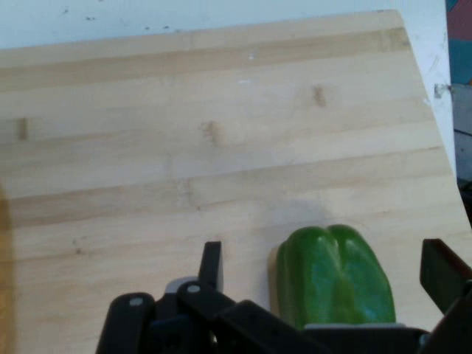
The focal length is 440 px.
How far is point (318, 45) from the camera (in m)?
0.403
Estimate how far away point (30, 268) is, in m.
0.329
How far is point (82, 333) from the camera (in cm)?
31.4
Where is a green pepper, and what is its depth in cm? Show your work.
Position in the image: (335, 277)
Opposite edges: (275, 279), (384, 272)
Size in pixels = sqrt((384 - 275)^2 + (279 - 272)^2) = 109 px
True size ≈ 7.5 cm
Depth = focal length * true size / size in pixels = 440 * 7.5 / 109 = 30.3 cm
